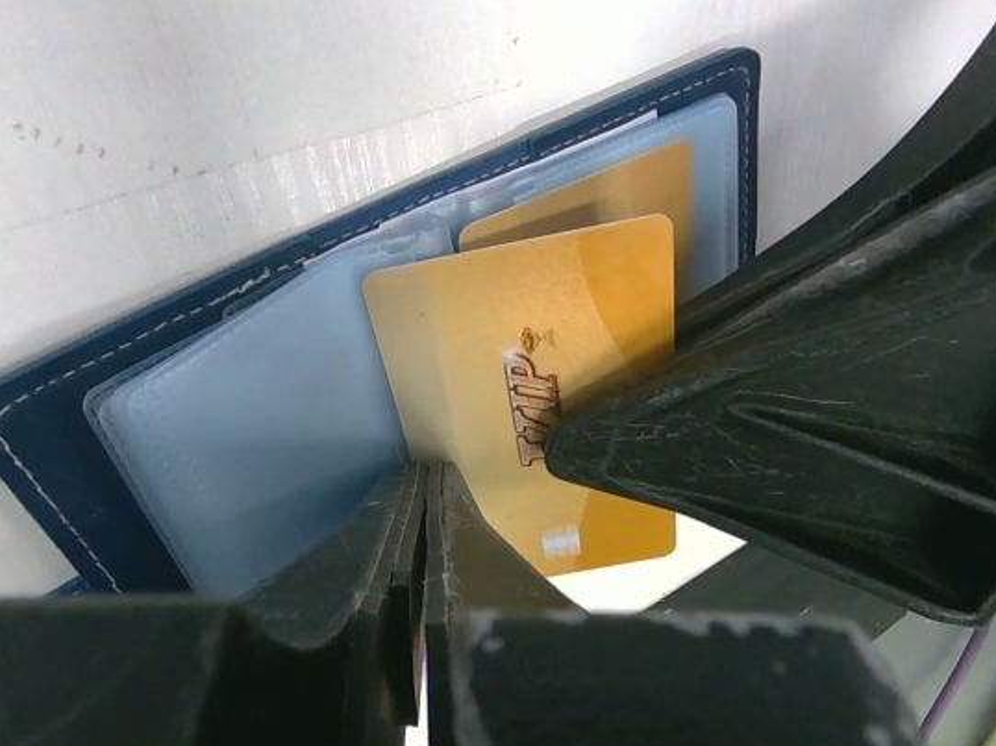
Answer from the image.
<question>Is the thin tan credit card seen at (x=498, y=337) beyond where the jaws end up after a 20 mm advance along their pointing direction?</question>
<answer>no</answer>
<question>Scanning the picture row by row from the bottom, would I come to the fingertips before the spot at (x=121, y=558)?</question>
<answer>No.</answer>
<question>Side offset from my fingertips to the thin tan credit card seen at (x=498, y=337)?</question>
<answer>I need to move sideways to line up with the thin tan credit card seen at (x=498, y=337), and the move is 0.014 m to the right.</answer>
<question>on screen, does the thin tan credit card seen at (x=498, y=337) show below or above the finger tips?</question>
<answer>In the photo, the thin tan credit card seen at (x=498, y=337) is above the finger tips.</answer>
